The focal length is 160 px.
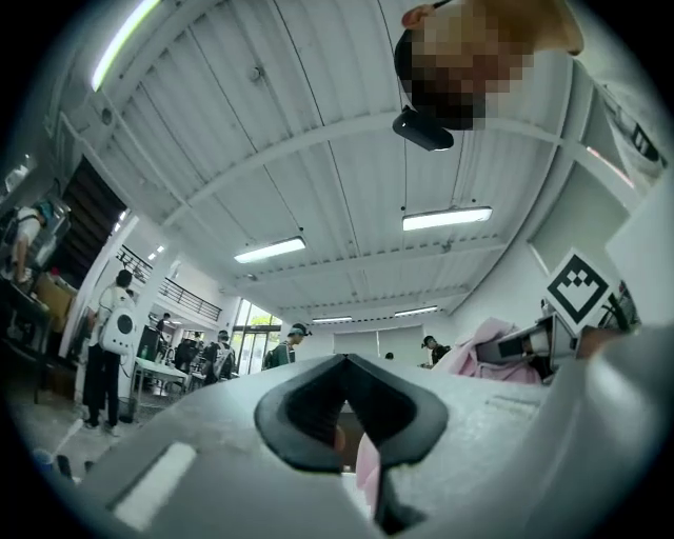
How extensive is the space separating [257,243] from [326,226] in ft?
3.823

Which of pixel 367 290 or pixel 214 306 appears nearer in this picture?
pixel 367 290

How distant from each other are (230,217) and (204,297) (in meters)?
4.730

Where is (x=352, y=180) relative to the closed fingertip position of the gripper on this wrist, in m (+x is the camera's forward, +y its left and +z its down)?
(1.443, -0.105, -1.058)

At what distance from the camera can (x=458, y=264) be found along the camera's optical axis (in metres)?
2.777

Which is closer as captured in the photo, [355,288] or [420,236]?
[420,236]

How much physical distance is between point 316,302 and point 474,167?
4.134m

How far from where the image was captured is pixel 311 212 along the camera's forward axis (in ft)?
6.191

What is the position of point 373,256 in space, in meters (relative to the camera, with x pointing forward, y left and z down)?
(2.553, -0.518, -0.289)

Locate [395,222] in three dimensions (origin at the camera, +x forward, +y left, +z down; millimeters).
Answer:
(2038, -731, -700)

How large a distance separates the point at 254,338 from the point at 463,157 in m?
6.883

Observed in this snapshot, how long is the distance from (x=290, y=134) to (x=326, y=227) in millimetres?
1203

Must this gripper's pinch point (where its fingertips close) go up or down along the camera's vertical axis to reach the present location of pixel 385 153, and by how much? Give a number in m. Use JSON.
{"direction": "up", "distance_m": 1.236}

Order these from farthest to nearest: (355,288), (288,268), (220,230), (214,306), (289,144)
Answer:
(214,306) > (355,288) > (288,268) > (220,230) > (289,144)

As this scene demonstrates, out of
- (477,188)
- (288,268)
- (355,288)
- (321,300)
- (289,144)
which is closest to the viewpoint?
(289,144)

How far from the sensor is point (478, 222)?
1.887 meters

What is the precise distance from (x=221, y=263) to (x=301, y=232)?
1941 mm

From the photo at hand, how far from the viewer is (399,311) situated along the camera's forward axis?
428.3 centimetres

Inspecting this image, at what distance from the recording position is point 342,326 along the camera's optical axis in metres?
5.257

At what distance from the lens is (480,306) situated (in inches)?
117.25

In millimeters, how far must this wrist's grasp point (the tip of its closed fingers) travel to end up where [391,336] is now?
5420

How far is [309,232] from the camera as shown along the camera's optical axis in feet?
7.078

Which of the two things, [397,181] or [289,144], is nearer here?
[289,144]

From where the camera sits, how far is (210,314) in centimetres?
483.8

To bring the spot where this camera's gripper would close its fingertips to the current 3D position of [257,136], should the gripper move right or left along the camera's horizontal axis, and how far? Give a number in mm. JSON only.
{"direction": "left", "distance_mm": 798}

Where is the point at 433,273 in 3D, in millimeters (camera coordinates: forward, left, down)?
(3030, -1904, -17)

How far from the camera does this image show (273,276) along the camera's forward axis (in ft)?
9.427
